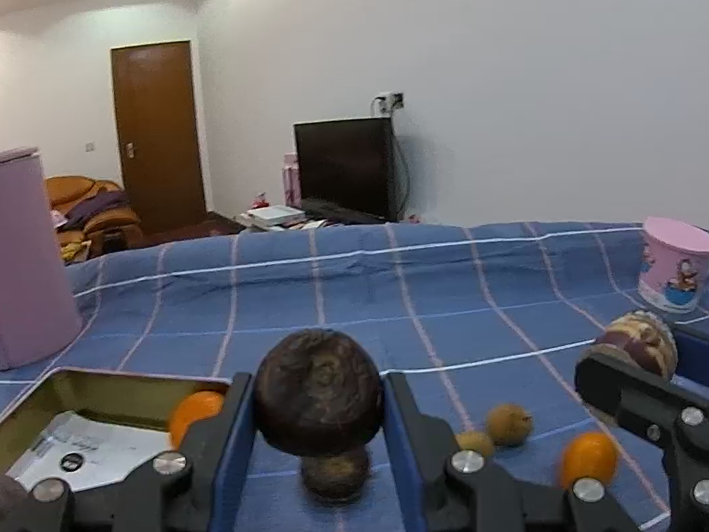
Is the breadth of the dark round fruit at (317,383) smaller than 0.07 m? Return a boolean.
true
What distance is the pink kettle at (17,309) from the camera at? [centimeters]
approximately 33.4 cm
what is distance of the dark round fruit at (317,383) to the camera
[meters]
approximately 0.110 m
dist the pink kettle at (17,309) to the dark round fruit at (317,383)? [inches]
approximately 14.8 in
